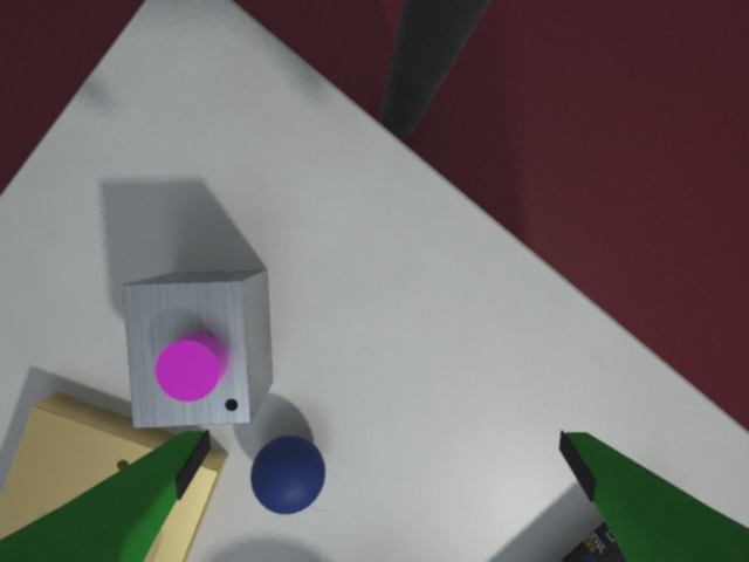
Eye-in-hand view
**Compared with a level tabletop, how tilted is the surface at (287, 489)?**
7 degrees

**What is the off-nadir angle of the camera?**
6 degrees

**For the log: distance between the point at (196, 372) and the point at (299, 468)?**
8.2 cm

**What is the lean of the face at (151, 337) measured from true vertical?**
90 degrees

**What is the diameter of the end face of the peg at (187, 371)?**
2.6 cm

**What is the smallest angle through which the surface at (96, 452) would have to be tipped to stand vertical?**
90 degrees

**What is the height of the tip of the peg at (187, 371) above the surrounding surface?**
1.4 cm

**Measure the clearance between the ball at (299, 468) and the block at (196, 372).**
2.6 cm

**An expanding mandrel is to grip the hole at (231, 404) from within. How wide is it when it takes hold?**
0.6 cm

